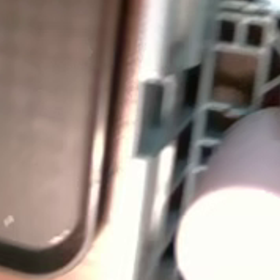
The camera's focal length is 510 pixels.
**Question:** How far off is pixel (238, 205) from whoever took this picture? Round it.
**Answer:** 19 centimeters

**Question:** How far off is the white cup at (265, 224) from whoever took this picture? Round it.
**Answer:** 18 centimeters

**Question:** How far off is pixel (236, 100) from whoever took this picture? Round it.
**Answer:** 27 centimeters

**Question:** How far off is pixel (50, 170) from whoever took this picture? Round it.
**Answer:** 32 centimeters

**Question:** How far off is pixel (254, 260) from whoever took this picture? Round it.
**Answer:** 19 centimeters

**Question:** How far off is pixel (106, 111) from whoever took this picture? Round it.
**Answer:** 29 centimeters

